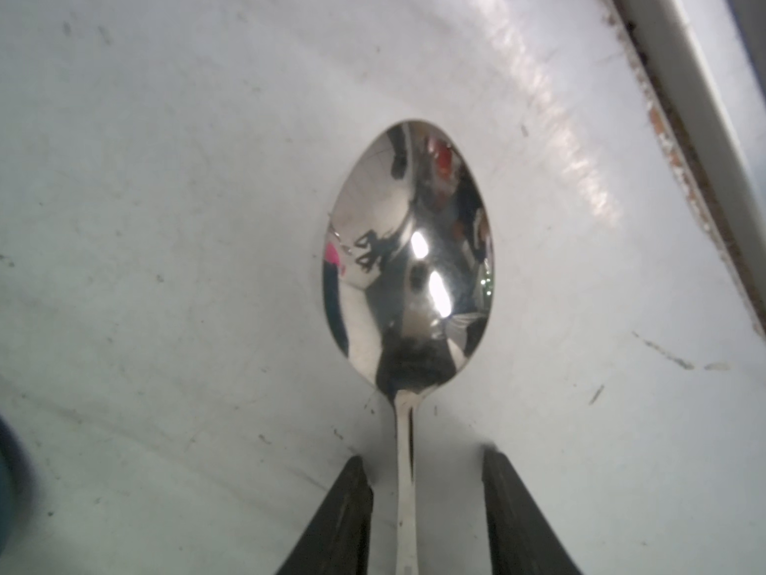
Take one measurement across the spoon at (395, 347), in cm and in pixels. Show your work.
Real size ≈ 3.5 cm
Edge pixels: (337, 347), (477, 347)
Size in pixels = 477 - 337 = 140 px
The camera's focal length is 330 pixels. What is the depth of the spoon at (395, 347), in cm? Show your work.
Depth = focal length · real size / size in pixels = 330 · 3.5 / 140 = 8.2 cm
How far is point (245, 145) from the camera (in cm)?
7.3
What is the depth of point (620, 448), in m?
0.095
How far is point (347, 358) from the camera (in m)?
0.083
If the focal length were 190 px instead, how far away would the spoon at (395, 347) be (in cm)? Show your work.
Depth = focal length · real size / size in pixels = 190 · 3.5 / 140 = 4.8 cm
